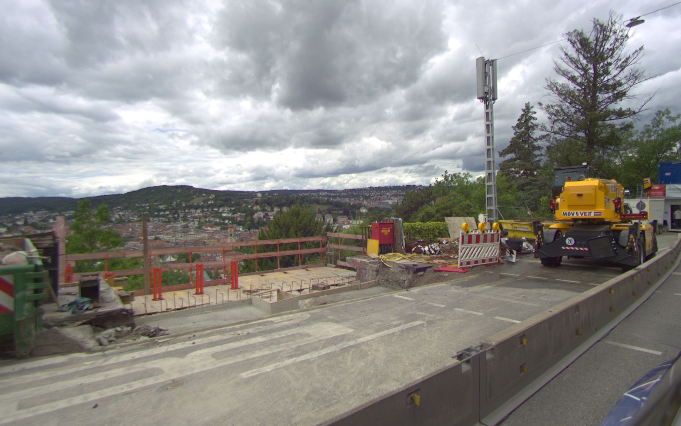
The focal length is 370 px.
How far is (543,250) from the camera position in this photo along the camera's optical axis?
10.4 m

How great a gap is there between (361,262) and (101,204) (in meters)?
15.7

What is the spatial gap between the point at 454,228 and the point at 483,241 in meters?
5.24

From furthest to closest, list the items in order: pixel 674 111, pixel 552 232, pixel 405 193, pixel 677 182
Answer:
pixel 405 193 → pixel 674 111 → pixel 677 182 → pixel 552 232

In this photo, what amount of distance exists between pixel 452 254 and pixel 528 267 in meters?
2.47

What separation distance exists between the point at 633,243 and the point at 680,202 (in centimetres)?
3146

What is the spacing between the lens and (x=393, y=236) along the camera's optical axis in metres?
12.7

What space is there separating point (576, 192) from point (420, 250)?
484 centimetres

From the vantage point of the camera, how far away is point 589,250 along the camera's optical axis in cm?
957

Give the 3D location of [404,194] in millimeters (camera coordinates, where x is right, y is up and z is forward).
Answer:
(12080, 3302, 68794)

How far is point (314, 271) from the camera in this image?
524 inches

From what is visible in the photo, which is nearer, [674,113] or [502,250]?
[502,250]

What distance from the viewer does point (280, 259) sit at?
1880 cm

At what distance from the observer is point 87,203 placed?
64.6 ft

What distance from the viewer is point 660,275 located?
7940 millimetres

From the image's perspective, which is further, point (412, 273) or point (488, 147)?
point (488, 147)

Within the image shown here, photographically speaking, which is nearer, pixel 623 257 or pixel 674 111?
pixel 623 257

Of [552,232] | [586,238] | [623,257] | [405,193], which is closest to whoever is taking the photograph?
[623,257]

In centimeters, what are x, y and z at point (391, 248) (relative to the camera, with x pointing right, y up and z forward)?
(180, -121, 1305)

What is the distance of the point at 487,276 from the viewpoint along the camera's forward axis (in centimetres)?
899

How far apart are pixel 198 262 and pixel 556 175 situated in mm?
11362

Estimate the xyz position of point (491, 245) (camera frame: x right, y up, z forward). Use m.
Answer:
(4.72, -0.97, 11.49)

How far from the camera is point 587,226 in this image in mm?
10240
